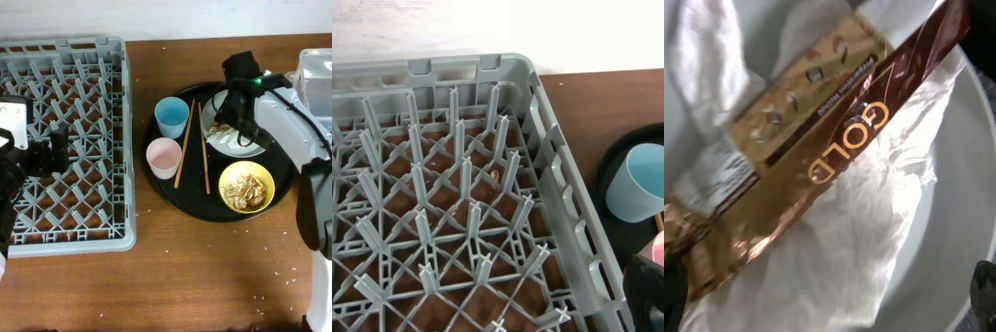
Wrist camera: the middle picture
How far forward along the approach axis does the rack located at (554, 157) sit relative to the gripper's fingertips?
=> Something like 244 millimeters.
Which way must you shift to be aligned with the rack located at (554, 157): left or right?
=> Right!
